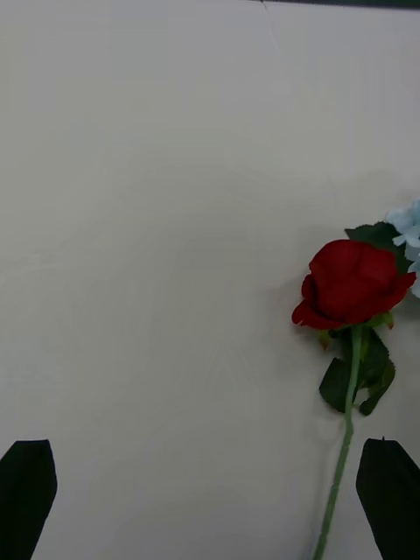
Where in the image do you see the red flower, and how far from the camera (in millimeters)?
(351, 285), 249 millimeters

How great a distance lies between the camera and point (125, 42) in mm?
345

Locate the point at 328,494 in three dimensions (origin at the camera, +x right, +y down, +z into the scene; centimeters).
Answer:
(9.3, 16.7, 26.4)

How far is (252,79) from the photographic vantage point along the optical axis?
0.369 meters

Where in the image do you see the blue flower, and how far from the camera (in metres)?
[407, 229], 0.318 metres

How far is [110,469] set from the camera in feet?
0.776

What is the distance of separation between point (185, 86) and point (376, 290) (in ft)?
0.886

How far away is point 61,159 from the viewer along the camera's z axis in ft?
0.965

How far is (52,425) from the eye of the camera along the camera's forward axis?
0.236 meters

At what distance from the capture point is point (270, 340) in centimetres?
28.9

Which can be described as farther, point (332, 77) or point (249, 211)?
point (332, 77)

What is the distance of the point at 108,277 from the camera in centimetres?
27.4

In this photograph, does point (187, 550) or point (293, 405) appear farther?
point (293, 405)

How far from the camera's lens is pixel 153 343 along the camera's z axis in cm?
26.7

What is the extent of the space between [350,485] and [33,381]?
0.834ft

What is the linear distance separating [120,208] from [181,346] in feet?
0.418

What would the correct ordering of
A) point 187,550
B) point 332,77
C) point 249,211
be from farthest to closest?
point 332,77
point 249,211
point 187,550

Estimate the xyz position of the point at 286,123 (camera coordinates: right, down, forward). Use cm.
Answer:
(8.3, -16.6, 36.1)

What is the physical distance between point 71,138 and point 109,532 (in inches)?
12.15
